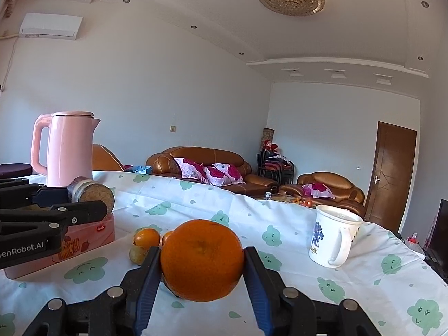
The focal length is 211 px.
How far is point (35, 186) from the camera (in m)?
0.151
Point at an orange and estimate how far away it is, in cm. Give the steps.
Pixel: (201, 259)
Edge pixels: (159, 260), (244, 260)
Size in the image = 244 - 159 = 85 px
Real size ≈ 4.3 cm
Depth = focal length × real size / size in the image = 211 × 4.3 / 85 = 10.7 cm
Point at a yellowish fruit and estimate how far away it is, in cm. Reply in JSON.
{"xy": [138, 254], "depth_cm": 26.6}
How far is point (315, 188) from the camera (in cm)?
311.7
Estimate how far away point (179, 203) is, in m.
0.512
